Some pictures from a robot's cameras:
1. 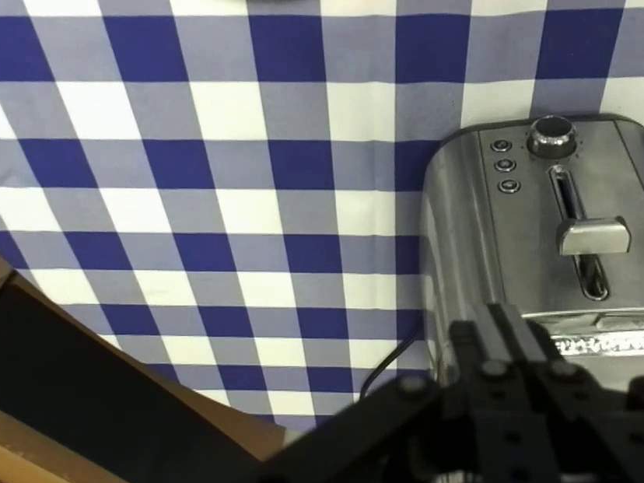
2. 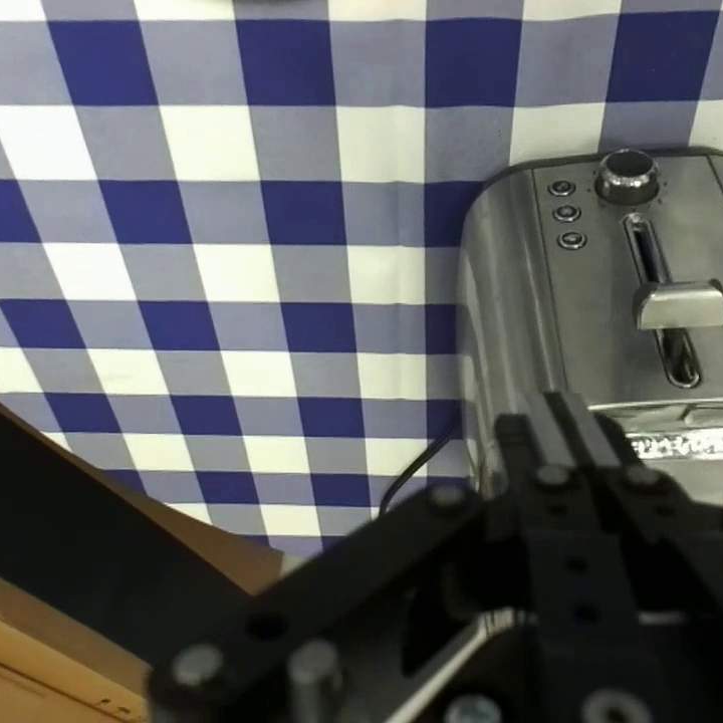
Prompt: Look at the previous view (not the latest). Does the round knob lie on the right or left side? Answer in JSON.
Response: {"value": "right"}

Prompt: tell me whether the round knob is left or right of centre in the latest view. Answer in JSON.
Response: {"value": "right"}

